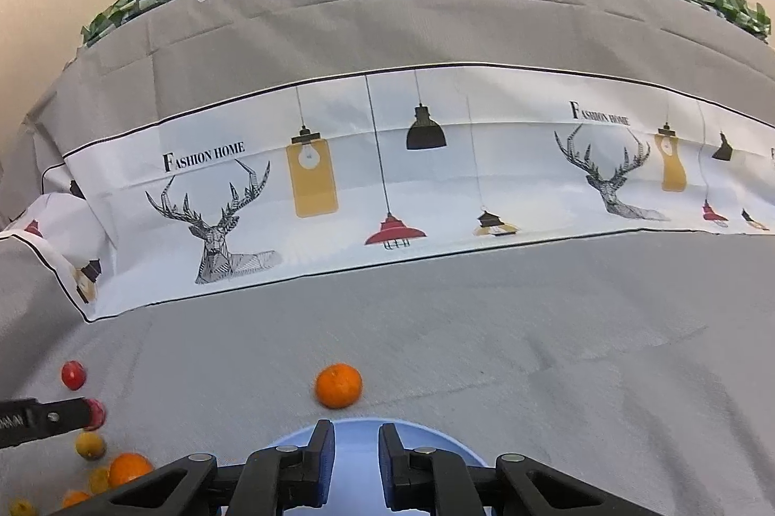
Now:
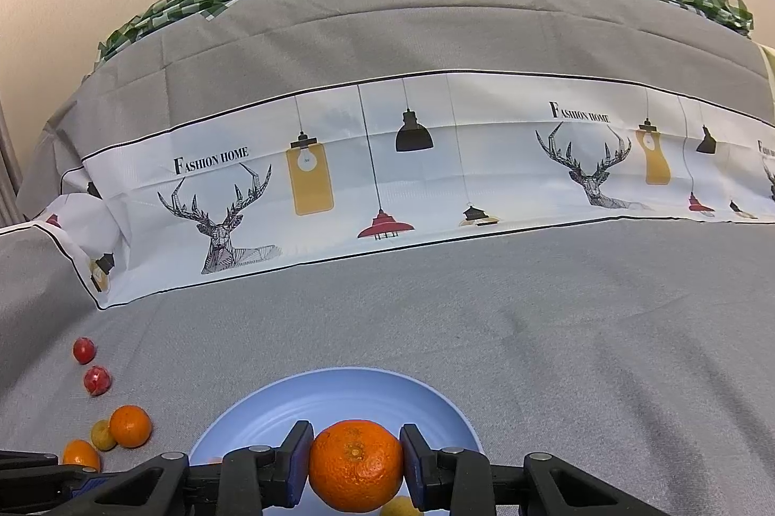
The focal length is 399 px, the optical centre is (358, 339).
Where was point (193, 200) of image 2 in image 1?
[185, 200]
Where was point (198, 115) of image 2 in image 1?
[189, 107]
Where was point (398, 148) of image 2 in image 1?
[409, 145]
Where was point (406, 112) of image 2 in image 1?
[419, 107]
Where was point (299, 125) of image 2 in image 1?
[300, 119]
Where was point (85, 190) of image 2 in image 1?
[68, 190]
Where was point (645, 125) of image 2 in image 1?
[664, 129]
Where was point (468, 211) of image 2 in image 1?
[483, 217]
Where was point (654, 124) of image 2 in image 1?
[673, 128]
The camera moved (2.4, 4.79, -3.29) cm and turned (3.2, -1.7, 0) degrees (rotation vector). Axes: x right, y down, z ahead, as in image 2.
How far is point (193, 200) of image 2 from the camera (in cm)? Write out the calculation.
In image 1: (185, 200)
Lens distortion: too large to triangulate
Depth by eye ≈ 58.3 cm
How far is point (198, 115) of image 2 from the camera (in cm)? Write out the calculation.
In image 1: (189, 107)
Lens distortion: too large to triangulate
Depth by eye ≈ 53.9 cm
